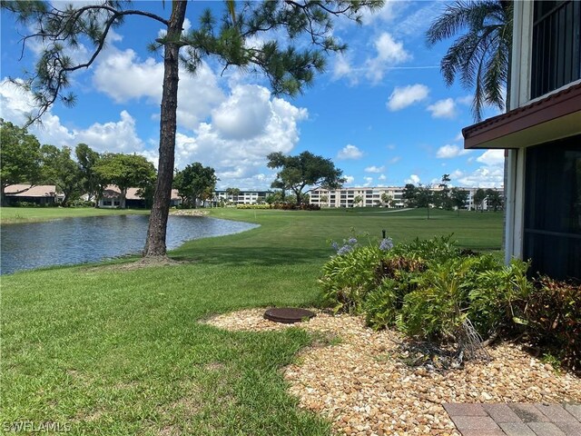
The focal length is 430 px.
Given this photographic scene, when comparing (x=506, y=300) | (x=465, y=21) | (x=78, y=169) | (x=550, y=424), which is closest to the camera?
(x=550, y=424)

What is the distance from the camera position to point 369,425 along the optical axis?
101 inches

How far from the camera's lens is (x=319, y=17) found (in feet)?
31.1

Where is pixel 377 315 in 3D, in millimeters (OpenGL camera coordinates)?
(864, -972, -4270)

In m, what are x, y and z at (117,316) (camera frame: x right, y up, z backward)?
(-2.06, -1.17, -5.10)

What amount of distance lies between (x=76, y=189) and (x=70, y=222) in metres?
43.2

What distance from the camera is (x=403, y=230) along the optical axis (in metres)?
23.6

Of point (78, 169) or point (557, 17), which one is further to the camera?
point (78, 169)

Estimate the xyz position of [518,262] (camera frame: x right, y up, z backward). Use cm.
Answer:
(199, -39, -374)

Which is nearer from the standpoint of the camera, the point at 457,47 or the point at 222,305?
the point at 222,305

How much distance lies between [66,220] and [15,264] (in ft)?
81.9

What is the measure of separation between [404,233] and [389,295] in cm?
1692

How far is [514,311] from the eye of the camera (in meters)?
3.74

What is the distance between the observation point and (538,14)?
224 inches

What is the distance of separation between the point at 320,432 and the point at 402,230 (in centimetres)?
2191

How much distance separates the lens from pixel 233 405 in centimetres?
283

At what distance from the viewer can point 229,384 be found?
313 cm

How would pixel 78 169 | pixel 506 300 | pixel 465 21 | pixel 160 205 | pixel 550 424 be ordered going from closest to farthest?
pixel 550 424, pixel 506 300, pixel 160 205, pixel 465 21, pixel 78 169

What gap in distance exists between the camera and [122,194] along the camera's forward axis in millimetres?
69812

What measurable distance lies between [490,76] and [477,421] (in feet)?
42.9

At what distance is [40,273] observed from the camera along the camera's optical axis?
9352mm

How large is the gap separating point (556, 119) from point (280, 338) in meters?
3.15

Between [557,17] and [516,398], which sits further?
[557,17]
